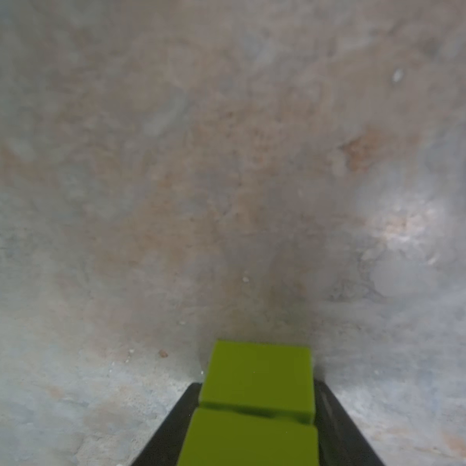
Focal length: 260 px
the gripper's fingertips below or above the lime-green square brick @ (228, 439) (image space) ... above
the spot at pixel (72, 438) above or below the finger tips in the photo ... below
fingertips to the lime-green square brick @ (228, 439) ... 3.1 cm
